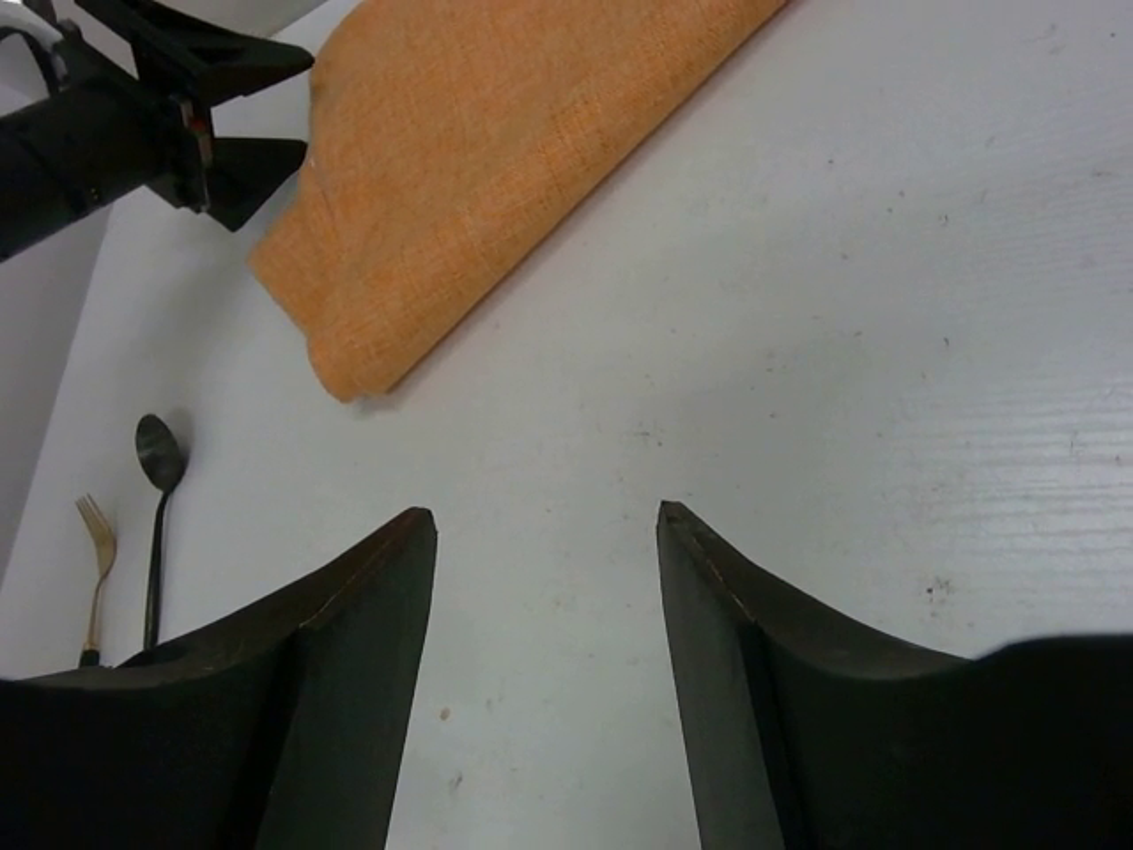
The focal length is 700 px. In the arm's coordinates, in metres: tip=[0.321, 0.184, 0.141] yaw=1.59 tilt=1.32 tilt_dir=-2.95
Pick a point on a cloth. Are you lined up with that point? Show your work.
Cloth: at (470, 119)
Going straight down, the gripper lands at: (746, 593)
Offset right in the picture ≈ -0.114 m
Offset up in the picture ≈ 0.258 m
Picture right, in the arm's axes = (cos(yaw), sin(yaw)) = (cos(1.59), sin(1.59)) = (-0.019, 1.000)
Picture up, in the arm's axes = (-sin(yaw), cos(yaw)) = (-1.000, -0.019)
Move = offset right * picture right + offset up * picture up = -0.114 * (-0.019, 1.000) + 0.258 * (-1.000, -0.019) = (-0.256, -0.119) m
New position = tip + move = (0.321, 0.184) + (-0.256, -0.119) = (0.065, 0.065) m
Length of the move = sqrt((-0.256)^2 + (-0.119)^2) = 0.282 m
Lined up (within 0.02 m)? 0.282 >= 0.02, so no
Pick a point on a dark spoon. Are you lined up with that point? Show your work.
Dark spoon: at (163, 459)
Going straight down, the gripper lands at: (746, 593)
Offset right in the picture ≈ -0.380 m
Offset up in the picture ≈ 0.122 m
Picture right, in the arm's axes = (cos(yaw), sin(yaw)) = (cos(1.59), sin(1.59)) = (-0.019, 1.000)
Picture up, in the arm's axes = (-sin(yaw), cos(yaw)) = (-1.000, -0.019)
Move = offset right * picture right + offset up * picture up = -0.380 * (-0.019, 1.000) + 0.122 * (-1.000, -0.019) = (-0.115, -0.382) m
New position = tip + move = (0.321, 0.184) + (-0.115, -0.382) = (0.206, -0.198) m
Length of the move = sqrt((-0.115)^2 + (-0.382)^2) = 0.399 m
Lined up (within 0.02 m)? 0.399 >= 0.02, so no
